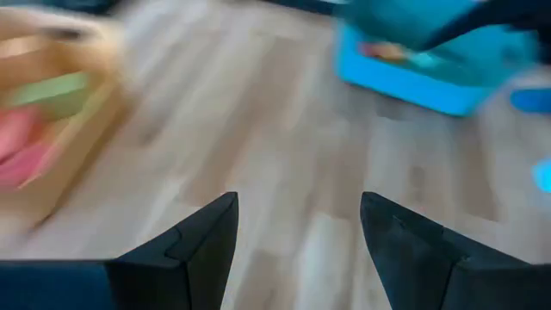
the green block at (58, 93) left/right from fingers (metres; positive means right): -0.228
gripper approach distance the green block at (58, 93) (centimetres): 18.1
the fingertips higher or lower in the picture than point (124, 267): higher
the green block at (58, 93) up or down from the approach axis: up
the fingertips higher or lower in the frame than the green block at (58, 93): lower
